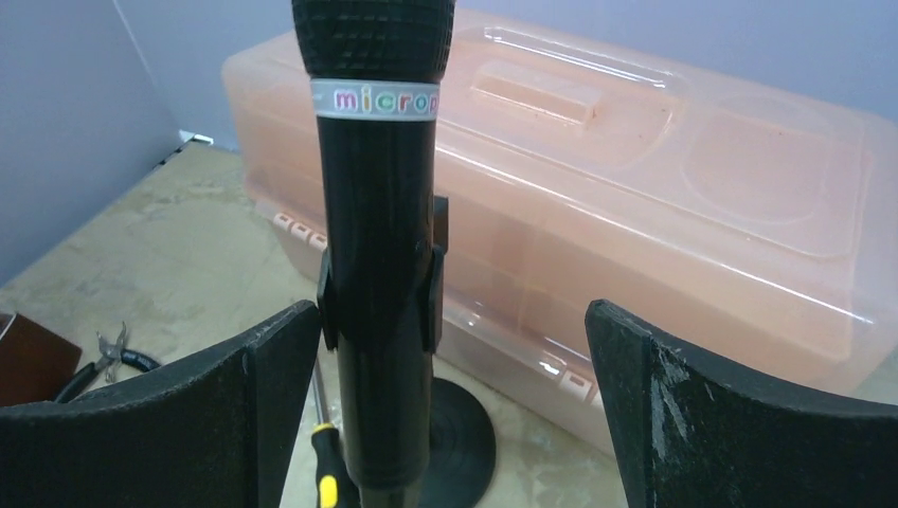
In the pointing direction, the distance still to close between the jaws and the pliers at (117, 355) is 0.098 m.
With the gripper as reference, the pliers at (117, 355) sit to the left.
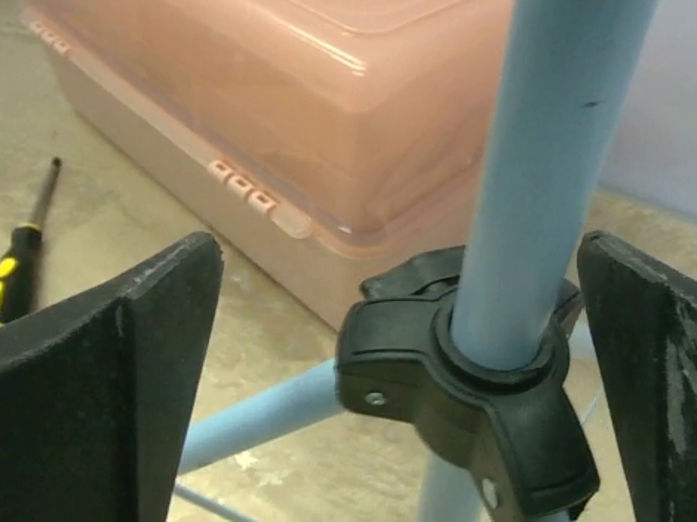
With the gripper as reference, the stand leg at (295, 404) sits to the left.
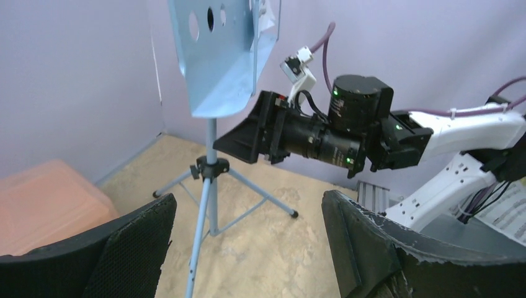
With the gripper as reference, the light-blue music stand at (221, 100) sits to the left.
